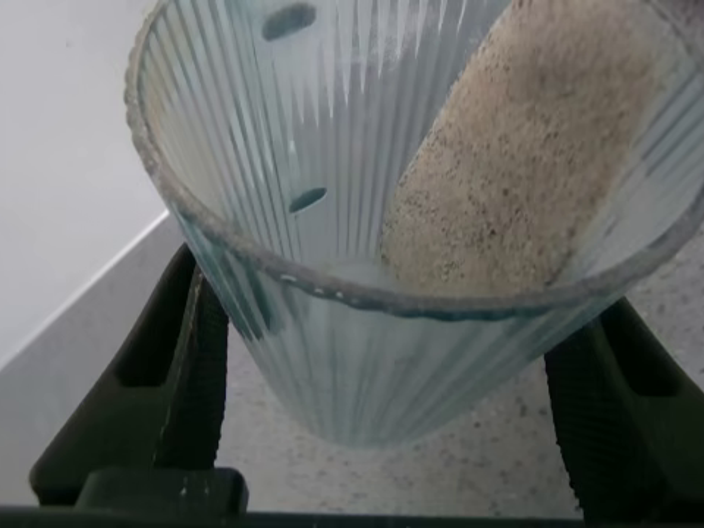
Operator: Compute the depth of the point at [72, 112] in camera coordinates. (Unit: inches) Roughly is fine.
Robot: The distance between the lens and the point at [72, 112] is 13 inches.
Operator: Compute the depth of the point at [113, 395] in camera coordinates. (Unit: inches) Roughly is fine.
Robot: The distance between the lens and the point at [113, 395] is 3 inches.
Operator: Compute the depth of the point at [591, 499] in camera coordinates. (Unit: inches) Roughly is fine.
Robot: The distance between the lens and the point at [591, 499] is 3 inches.
